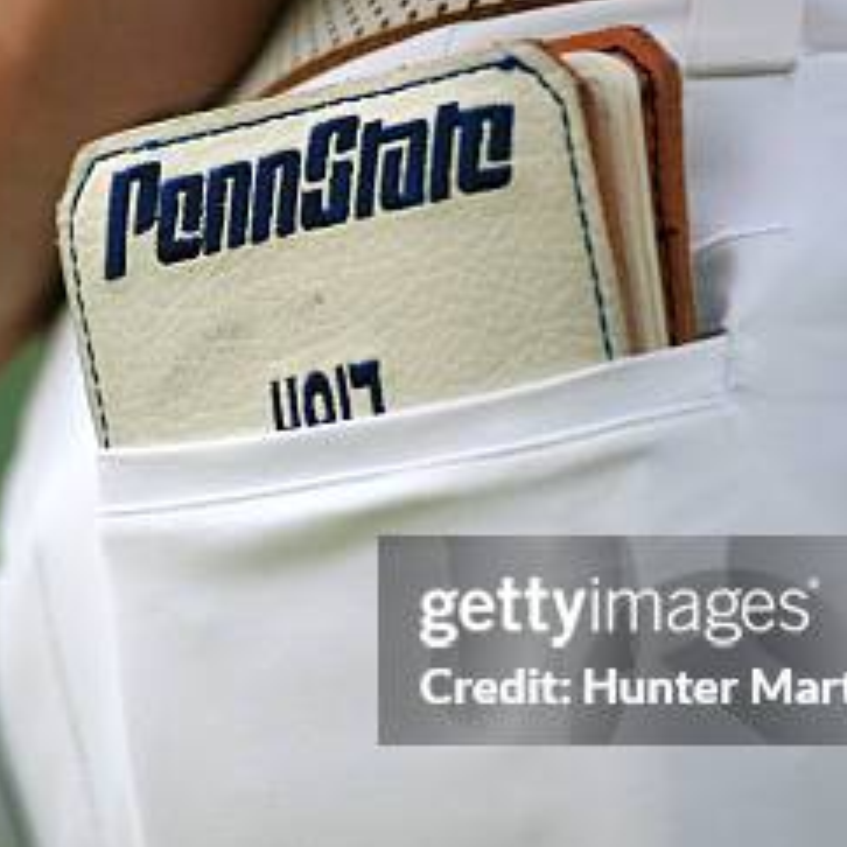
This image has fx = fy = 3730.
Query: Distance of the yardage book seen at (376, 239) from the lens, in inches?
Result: It's roughly 24.5 inches from the lens.
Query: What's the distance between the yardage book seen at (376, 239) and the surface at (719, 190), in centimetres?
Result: Approximately 5.8 centimetres.
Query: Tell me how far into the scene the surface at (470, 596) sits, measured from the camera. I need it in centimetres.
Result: The depth is 63.0 centimetres.
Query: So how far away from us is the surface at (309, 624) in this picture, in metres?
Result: 0.645 metres.
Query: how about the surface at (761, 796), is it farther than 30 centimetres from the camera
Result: Yes.
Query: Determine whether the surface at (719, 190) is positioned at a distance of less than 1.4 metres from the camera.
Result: Yes.
